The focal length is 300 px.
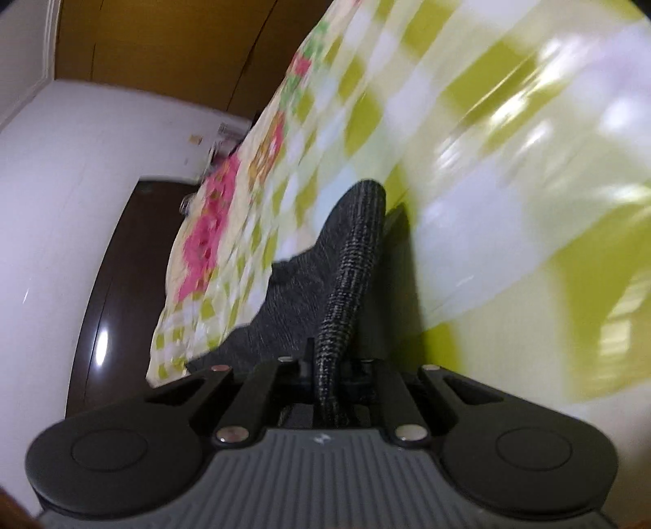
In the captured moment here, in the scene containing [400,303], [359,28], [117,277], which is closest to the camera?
[400,303]

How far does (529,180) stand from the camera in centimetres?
10.7

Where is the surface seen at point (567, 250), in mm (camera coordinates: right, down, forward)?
(94, -9, 87)

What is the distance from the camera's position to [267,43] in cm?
171.6

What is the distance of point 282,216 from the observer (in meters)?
0.422

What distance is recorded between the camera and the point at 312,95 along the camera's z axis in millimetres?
443

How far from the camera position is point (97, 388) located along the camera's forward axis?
1.004m

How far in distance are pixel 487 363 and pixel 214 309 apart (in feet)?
2.493

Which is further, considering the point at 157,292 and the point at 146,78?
the point at 146,78

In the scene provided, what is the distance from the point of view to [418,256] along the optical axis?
165mm

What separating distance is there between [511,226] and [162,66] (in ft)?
8.779

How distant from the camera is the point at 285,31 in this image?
164.0 centimetres

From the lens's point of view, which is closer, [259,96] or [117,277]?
[117,277]

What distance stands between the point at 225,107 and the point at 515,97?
8.491ft

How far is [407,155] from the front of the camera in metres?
0.187

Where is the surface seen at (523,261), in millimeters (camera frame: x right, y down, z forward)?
(84, -4, 107)

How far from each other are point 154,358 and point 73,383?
54.3 cm

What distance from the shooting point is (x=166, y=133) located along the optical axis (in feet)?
6.260

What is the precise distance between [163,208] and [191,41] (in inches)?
53.85

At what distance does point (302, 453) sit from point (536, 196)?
0.420ft

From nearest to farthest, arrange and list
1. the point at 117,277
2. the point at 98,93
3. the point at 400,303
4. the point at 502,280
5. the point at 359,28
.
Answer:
the point at 502,280 < the point at 400,303 < the point at 359,28 < the point at 117,277 < the point at 98,93

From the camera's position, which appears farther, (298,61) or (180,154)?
(180,154)

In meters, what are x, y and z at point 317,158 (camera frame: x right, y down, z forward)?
(-0.004, -0.139, 0.353)
